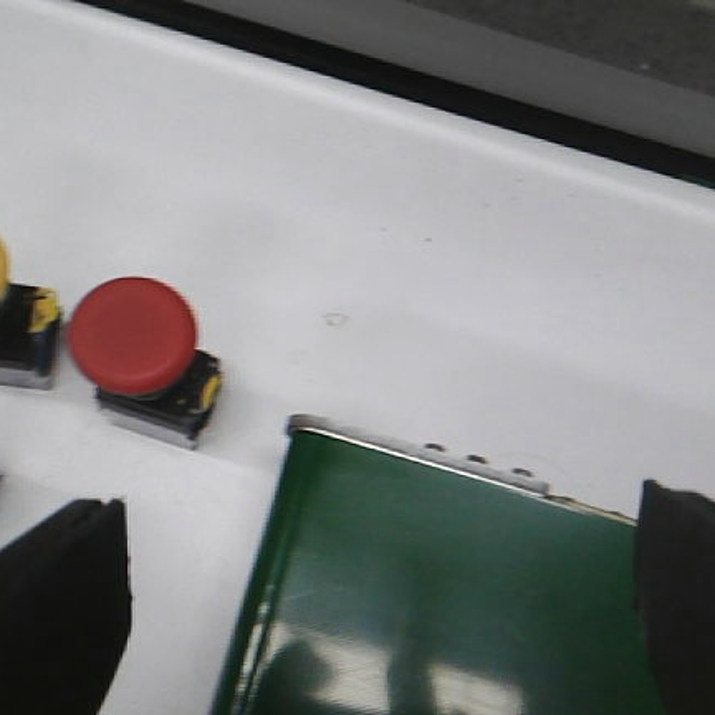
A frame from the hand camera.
the red button at (134, 331) grasp width: 0.037 metres
